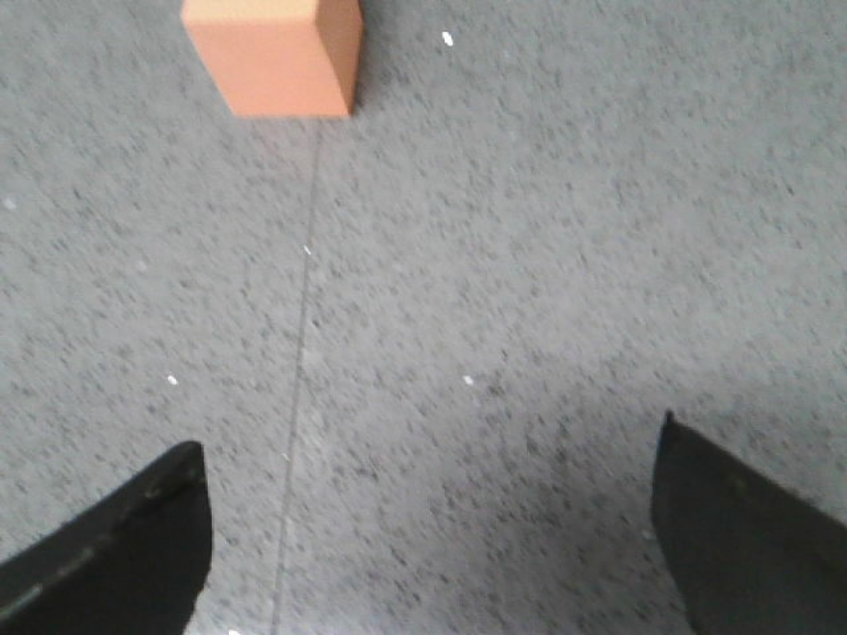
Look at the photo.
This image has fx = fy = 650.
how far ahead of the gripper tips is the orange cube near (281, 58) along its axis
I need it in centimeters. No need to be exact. 21cm.
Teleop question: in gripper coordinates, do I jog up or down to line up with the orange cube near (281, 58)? Up.
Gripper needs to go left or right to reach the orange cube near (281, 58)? Left.
